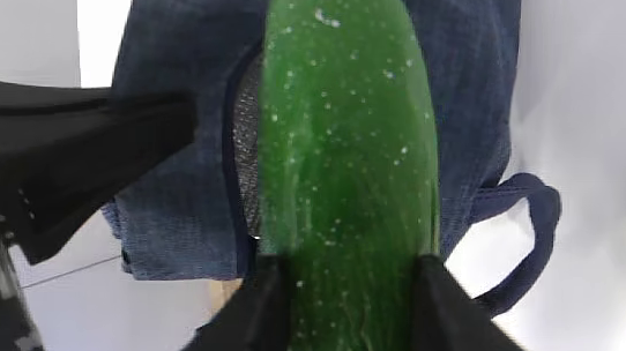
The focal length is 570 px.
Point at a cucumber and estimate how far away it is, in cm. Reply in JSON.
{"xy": [344, 151], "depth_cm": 10.9}
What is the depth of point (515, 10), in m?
0.315
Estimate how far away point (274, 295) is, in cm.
9.8
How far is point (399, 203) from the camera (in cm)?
11.1
